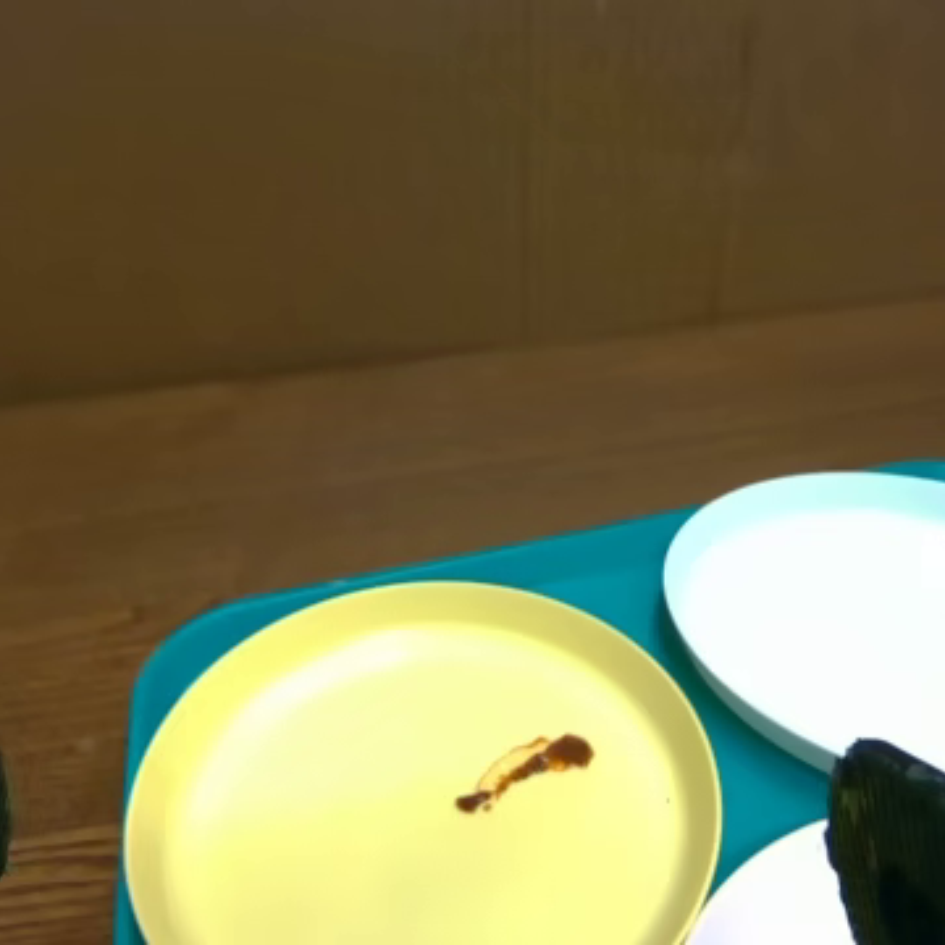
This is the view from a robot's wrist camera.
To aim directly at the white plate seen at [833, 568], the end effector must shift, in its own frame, down.
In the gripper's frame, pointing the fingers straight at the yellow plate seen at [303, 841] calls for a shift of 4 centimeters left and 15 centimeters down.
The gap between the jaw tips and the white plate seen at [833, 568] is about 33 centimeters.
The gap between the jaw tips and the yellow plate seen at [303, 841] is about 20 centimeters.
